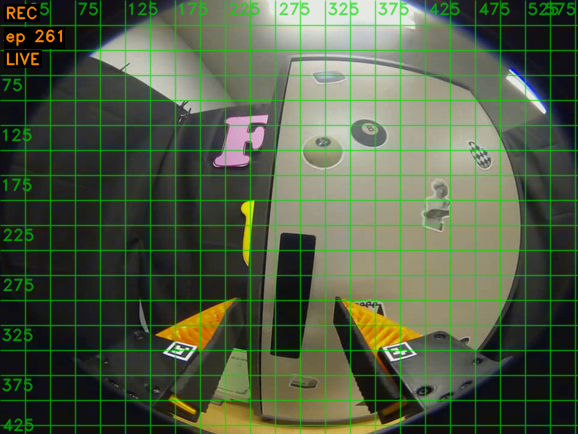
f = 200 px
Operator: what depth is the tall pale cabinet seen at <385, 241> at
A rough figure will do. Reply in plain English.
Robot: Close to 16 cm.
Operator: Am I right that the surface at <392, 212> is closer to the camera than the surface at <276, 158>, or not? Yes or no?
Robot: Yes
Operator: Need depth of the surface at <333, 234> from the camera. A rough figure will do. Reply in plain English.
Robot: It's 17 cm away.
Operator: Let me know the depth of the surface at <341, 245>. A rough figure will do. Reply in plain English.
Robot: Looks like 16 cm.
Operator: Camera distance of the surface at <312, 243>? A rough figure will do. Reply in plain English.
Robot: It's about 17 cm away.
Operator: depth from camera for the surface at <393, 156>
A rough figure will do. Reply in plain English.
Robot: Its depth is about 17 cm.
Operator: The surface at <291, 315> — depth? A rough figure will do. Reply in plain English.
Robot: It's 16 cm away.
